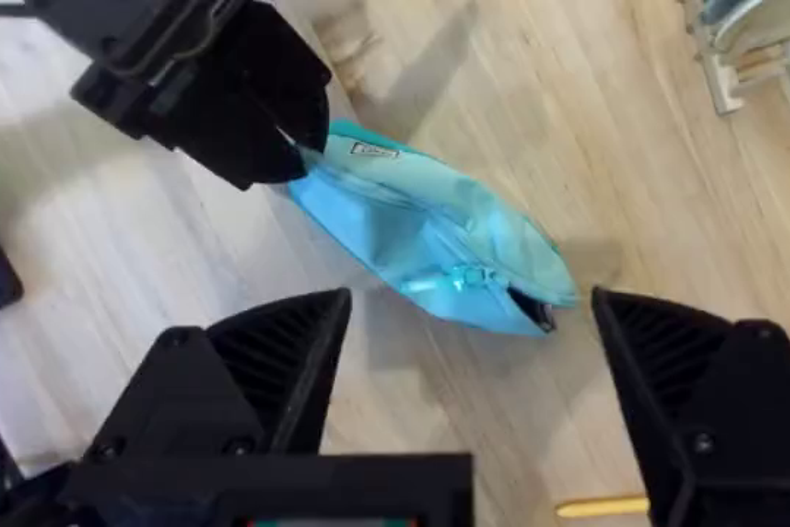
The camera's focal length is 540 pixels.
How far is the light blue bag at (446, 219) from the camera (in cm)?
38.3
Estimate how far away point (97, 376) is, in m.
0.420
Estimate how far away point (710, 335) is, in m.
0.140
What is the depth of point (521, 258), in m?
0.359
